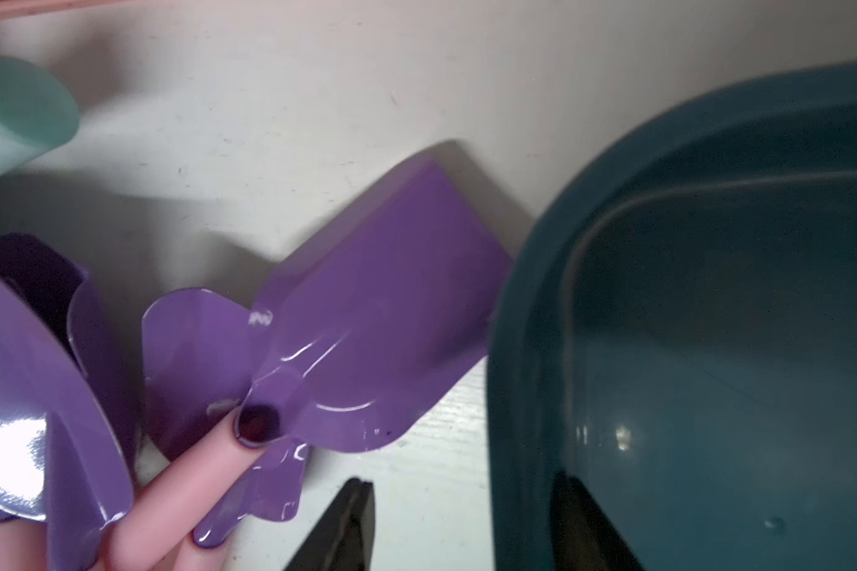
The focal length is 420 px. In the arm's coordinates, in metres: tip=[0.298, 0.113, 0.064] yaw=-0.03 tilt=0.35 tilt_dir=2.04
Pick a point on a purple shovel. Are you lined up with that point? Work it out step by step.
Purple shovel: at (366, 328)
Spot straight below the gripper: (487, 389)
Error right in the image ≈ -0.035 m
Error up in the image ≈ 0.026 m
Image right, in the arm's axes = (cos(yaw), sin(yaw)) = (cos(-0.03), sin(-0.03)) = (1.000, -0.030)
Image up, in the arm's axes = (-sin(yaw), cos(yaw)) = (0.030, 1.000)
Move = error right × image right + error up × image up = -0.035 × (1.000, -0.030) + 0.026 × (0.030, 1.000) = (-0.034, 0.027) m
New position = tip + move = (0.298, 0.113) + (-0.034, 0.027) = (0.264, 0.140) m
Distance to move = √((-0.034)² + 0.027²) = 0.043 m
Lined up (within 0.02 m)? 0.043 ≥ 0.02, so no
